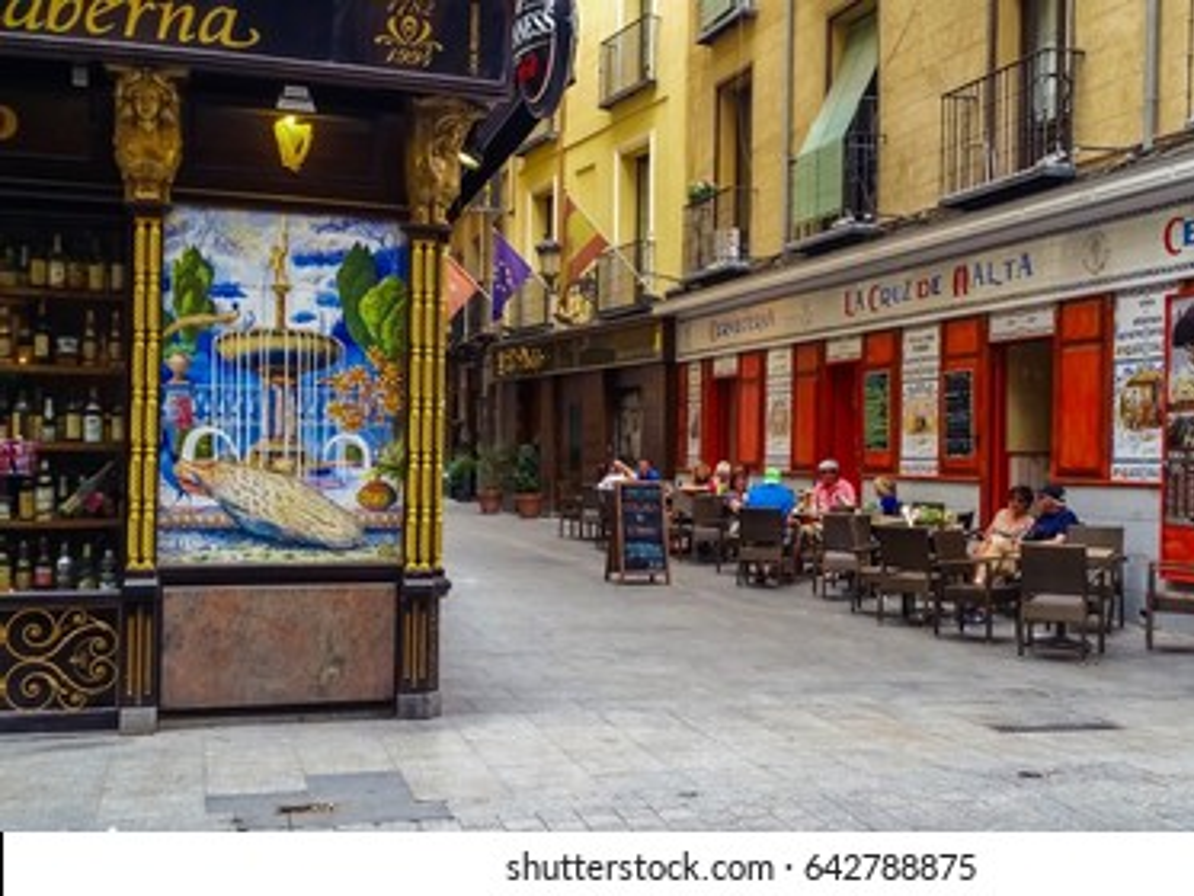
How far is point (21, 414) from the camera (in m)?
8.688
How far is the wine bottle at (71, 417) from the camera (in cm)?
881.2
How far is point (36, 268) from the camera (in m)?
8.766
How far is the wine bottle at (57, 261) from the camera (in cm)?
881.2
